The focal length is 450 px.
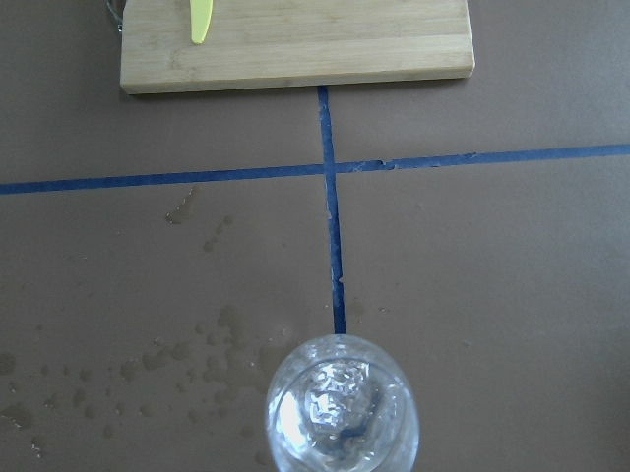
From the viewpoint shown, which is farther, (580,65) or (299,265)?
(580,65)

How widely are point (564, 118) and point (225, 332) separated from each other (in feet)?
1.212

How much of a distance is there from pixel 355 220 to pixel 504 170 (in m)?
0.146

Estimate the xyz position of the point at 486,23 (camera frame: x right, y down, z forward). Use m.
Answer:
(0.169, -0.209, 0.449)

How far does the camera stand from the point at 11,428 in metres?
0.375

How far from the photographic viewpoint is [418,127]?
42.7cm

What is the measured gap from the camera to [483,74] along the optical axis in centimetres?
43.8

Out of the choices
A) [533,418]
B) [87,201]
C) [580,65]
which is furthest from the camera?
[580,65]

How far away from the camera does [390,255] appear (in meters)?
0.404

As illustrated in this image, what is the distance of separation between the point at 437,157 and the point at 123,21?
0.323 metres

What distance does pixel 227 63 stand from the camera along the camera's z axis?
16.58 inches

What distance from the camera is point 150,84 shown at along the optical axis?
41.8 centimetres

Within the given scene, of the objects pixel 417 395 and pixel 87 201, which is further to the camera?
pixel 87 201

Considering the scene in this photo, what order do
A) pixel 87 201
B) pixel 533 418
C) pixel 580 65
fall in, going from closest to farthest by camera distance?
pixel 533 418, pixel 87 201, pixel 580 65

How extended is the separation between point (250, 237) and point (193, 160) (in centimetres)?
9.1

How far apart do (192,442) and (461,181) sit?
32.3 centimetres

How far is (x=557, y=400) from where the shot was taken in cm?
37.9

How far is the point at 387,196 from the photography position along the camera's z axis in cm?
41.4

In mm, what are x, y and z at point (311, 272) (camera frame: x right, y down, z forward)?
(-4, 34, 400)

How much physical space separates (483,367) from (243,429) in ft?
0.680

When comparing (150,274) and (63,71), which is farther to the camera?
(63,71)

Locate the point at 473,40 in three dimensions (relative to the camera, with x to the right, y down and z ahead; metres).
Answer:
(0.155, -0.190, 0.446)

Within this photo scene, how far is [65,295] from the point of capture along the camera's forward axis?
0.396m
